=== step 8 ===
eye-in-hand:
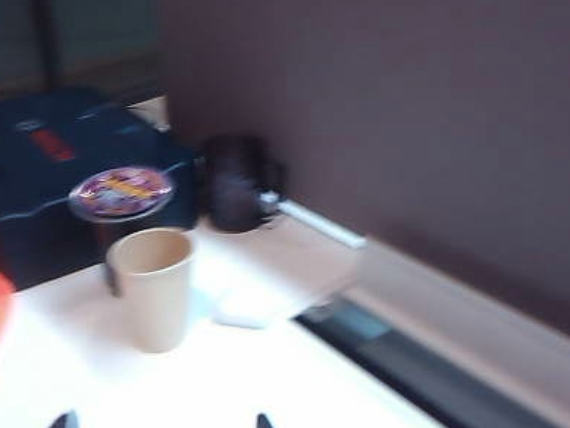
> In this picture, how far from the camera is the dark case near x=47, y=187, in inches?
Estimated at 27.6 in.
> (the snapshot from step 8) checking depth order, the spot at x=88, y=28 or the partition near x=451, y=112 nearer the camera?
Closer: the partition near x=451, y=112
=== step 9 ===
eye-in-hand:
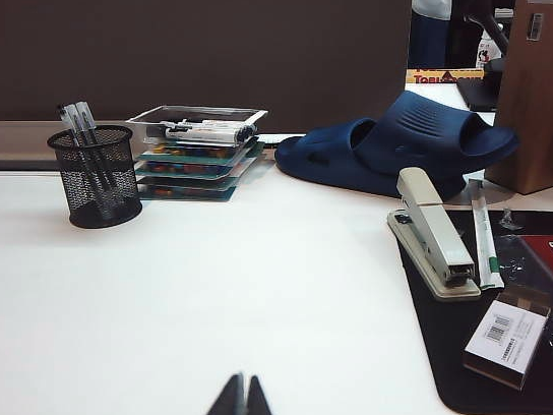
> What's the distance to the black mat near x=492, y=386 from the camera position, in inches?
11.8 in from the camera.
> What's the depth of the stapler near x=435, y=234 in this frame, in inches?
The stapler near x=435, y=234 sits about 15.7 in away.
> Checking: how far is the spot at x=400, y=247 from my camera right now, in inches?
About 18.5 in from the camera.
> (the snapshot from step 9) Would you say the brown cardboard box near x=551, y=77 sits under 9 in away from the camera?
No
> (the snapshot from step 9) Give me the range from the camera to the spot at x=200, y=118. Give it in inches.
Looks like 27.3 in.
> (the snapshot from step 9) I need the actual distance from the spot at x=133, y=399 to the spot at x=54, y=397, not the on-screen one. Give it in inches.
I get 2.2 in.
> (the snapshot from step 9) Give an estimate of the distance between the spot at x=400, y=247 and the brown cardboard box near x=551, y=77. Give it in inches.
Just about 10.4 in.
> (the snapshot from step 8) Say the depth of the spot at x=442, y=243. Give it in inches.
Close to 25.5 in.
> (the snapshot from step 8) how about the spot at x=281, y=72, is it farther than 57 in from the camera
No
